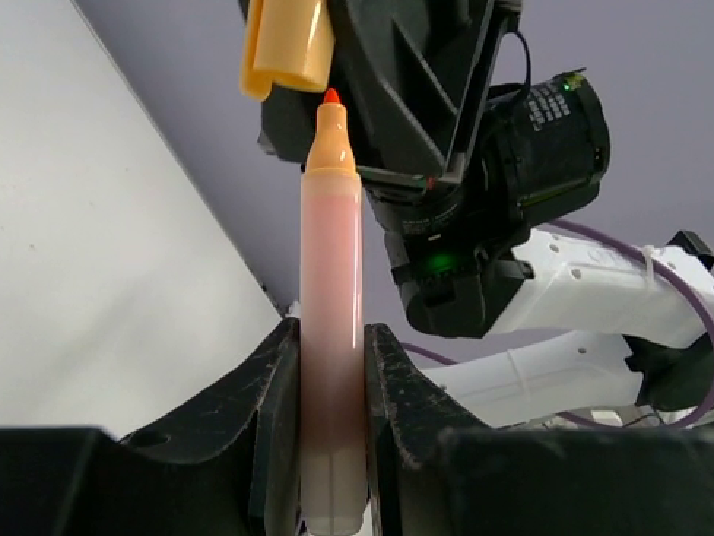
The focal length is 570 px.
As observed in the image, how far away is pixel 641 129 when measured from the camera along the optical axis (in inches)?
26.31

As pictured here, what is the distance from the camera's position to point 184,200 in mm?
631

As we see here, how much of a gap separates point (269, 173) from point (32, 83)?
0.299 meters

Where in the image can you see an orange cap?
(295, 0)

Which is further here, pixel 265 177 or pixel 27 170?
pixel 265 177

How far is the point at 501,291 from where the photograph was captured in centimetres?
33.6

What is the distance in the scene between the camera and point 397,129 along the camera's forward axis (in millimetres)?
173

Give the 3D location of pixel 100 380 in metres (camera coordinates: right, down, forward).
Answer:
(-0.178, 0.078, 0.393)

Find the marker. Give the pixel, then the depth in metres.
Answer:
[332, 333], 0.124 metres

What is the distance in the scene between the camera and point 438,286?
12.33 inches

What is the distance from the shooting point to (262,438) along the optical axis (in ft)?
0.252

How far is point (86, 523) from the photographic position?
0.032 metres

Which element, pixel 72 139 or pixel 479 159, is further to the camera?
pixel 72 139

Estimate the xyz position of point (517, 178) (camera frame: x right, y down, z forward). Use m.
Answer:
(0.079, -0.044, 0.282)

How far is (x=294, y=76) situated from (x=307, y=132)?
0.052 m

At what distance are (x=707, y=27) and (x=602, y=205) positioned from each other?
22.0cm

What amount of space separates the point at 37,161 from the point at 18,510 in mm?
473

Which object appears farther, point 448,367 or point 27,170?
point 448,367

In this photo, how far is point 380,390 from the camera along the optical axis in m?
0.095
